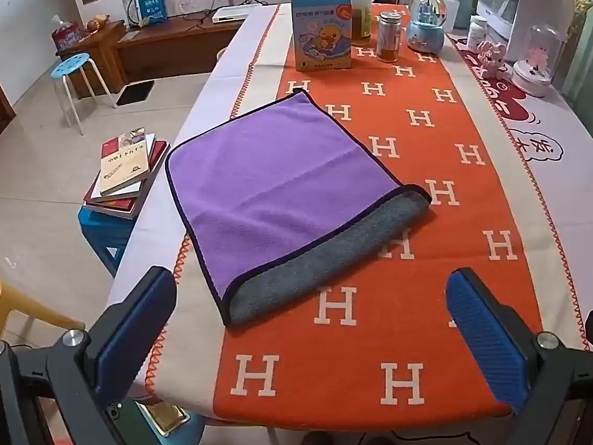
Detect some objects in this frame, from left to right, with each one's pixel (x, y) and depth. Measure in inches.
blue stool: [63, 70]; 62.5 in
blue stool: [108, 236]; 30.7 in
book: [124, 162]; 30.5 in
book: [129, 207]; 28.4 in
book: [131, 190]; 28.6 in
purple cloth: [259, 188]; 17.8 in
silver can: [389, 23]; 25.1 in
pink figurine: [490, 57]; 24.9 in
snow globe: [532, 74]; 23.9 in
pink figurine: [537, 57]; 23.1 in

